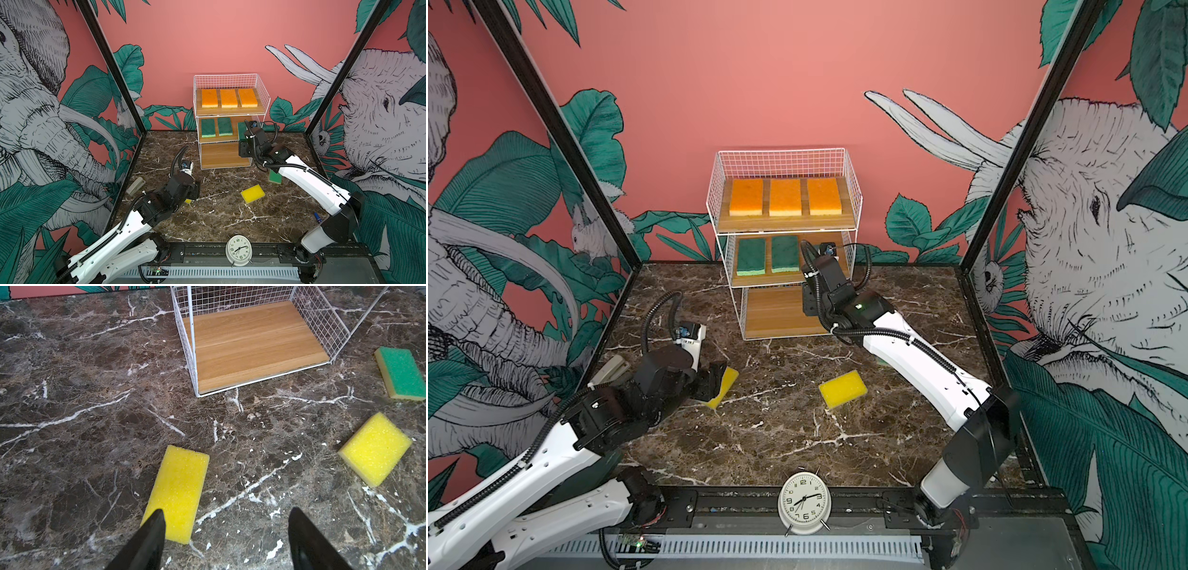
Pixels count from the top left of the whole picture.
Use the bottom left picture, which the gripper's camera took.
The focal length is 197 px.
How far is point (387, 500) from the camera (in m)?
0.318
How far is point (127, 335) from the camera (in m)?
0.432
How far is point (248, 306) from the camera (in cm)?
48.2
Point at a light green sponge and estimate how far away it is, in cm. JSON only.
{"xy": [402, 373], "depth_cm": 41.2}
